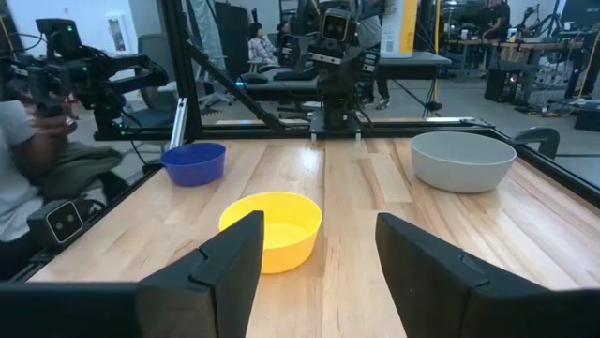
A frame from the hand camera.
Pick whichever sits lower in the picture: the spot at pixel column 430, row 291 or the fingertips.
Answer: the spot at pixel column 430, row 291
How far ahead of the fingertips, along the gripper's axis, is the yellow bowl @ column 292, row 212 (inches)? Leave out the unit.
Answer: 10.2
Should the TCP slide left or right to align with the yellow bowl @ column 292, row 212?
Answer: left
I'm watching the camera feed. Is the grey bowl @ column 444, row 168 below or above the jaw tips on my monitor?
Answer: above
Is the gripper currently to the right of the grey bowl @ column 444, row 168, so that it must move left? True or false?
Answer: false
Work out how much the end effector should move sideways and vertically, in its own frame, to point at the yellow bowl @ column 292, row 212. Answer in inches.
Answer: left 0.7, down 5.4
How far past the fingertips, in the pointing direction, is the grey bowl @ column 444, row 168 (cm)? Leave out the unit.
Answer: 33.9
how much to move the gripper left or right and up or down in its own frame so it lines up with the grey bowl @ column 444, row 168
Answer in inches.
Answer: right 8.4, down 4.1
